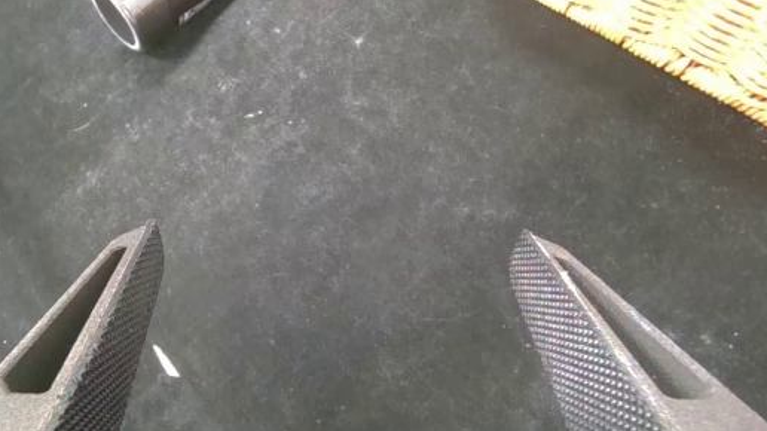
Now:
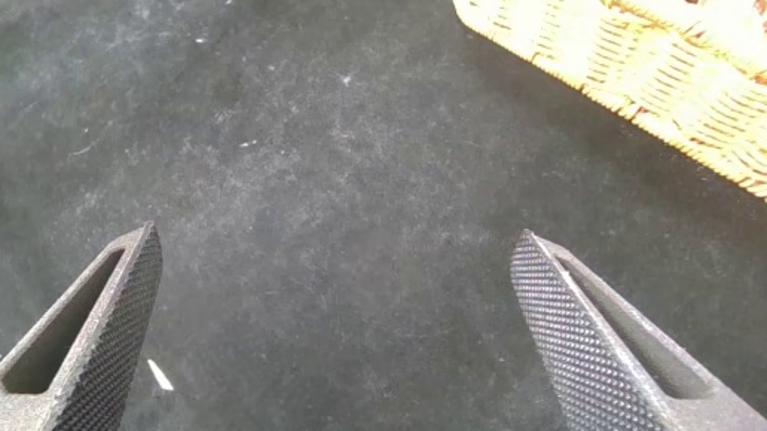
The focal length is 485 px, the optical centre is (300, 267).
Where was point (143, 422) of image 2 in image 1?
[149, 410]
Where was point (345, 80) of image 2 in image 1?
[357, 42]
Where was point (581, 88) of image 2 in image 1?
[622, 41]
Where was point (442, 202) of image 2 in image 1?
[463, 174]
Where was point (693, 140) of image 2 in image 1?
[753, 97]
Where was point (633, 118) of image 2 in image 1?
[683, 73]
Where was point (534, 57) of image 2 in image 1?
[568, 8]
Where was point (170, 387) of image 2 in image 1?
[176, 373]
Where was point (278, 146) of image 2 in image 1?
[286, 116]
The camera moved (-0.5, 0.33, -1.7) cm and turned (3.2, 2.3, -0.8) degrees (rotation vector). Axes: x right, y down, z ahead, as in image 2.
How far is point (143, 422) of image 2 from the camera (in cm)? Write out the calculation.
Same point in image 1: (149, 410)
Lens distortion: small
With the camera's turn undone = (149, 410) rotated by (-3.2, -2.3, 0.8) degrees = (122, 440)
Parallax in x = 122 - 143 = -21 px
Pixels from centre = 122 - 300 = -178 px
Depth = (focal length · move right - pixels from centre · move ahead) / parallax = (485 · (-0.5) - (-178) · (-1.7)) / (-21) = (-242.5 - 302.6) / (-21) = -545.1 / (-21) = 26.0 cm
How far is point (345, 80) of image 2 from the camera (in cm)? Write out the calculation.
Same point in image 1: (357, 42)
Lens distortion: small
With the camera's turn undone = (357, 42) rotated by (-3.2, -2.3, 0.8) degrees = (339, 76)
Parallax in x = 339 - 345 = -6 px, too small to triangulate
Depth ≈ 30.6 cm
